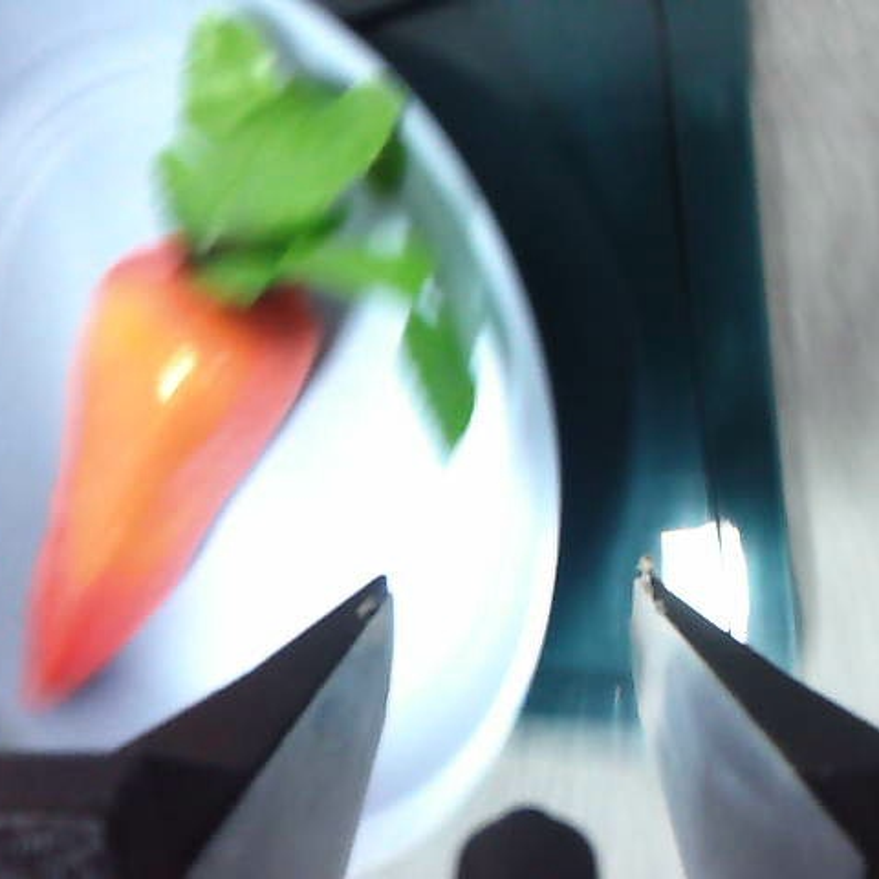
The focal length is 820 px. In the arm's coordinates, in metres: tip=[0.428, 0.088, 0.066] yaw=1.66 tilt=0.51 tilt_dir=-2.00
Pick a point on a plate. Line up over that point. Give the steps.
Plate: pixel (46, 96)
Where the gripper would land: (622, 557)
Offset right in the picture ~ -0.127 m
Offset up in the picture ~ 0.095 m
Picture right, in the arm's axes = (cos(yaw), sin(yaw)) = (cos(1.66), sin(1.66)) = (-0.089, 0.996)
Picture up, in the arm's axes = (-sin(yaw), cos(yaw)) = (-0.996, -0.089)
Move = offset right * picture right + offset up * picture up = -0.127 * (-0.089, 0.996) + 0.095 * (-0.996, -0.089) = (-0.083, -0.135) m
New position = tip + move = (0.428, 0.088) + (-0.083, -0.135) = (0.345, -0.047) m
Distance to move = sqrt((-0.083)**2 + (-0.135)**2) = 0.158 m
Lined up before the move (within 0.02 m)? 0.158 >= 0.02, so no
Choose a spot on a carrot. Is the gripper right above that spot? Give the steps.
Carrot: pixel (189, 379)
Where the gripper would land: (622, 557)
Offset right in the picture ~ -0.069 m
Offset up in the picture ~ 0.035 m
Picture right, in the arm's axes = (cos(yaw), sin(yaw)) = (cos(1.66), sin(1.66)) = (-0.089, 0.996)
Picture up, in the arm's axes = (-sin(yaw), cos(yaw)) = (-0.996, -0.089)
Move = offset right * picture right + offset up * picture up = -0.069 * (-0.089, 0.996) + 0.035 * (-0.996, -0.089) = (-0.029, -0.072) m
New position = tip + move = (0.428, 0.088) + (-0.029, -0.072) = (0.399, 0.016) m
Distance to move = sqrt((-0.029)**2 + (-0.072)**2) = 0.078 m
Lined up (within 0.02 m)? 0.078 >= 0.02, so no
